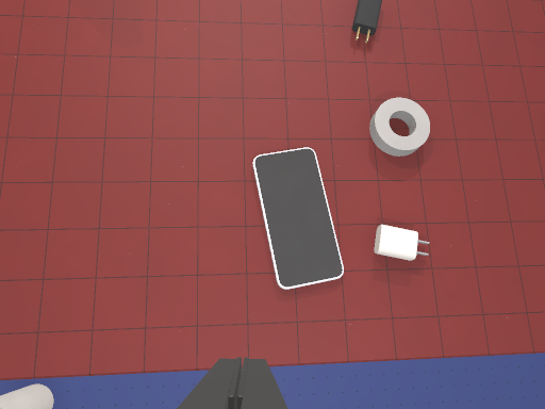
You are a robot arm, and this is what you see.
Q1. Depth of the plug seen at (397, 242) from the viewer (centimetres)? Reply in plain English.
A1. The distance from the camera to the plug seen at (397, 242) is 45.3cm.

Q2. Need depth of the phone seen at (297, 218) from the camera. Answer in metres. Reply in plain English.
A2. The phone seen at (297, 218) sits 0.459m from the camera.

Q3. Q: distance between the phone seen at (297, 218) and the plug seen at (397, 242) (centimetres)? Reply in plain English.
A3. Straight-line distance, the phone seen at (297, 218) to the plug seen at (397, 242): 10.9cm.

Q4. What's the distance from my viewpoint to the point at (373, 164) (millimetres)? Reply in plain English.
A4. The estimated depth of the point at (373, 164) from the camera is 493mm.

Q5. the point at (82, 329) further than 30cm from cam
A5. Yep

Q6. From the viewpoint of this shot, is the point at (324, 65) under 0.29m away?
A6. Nope

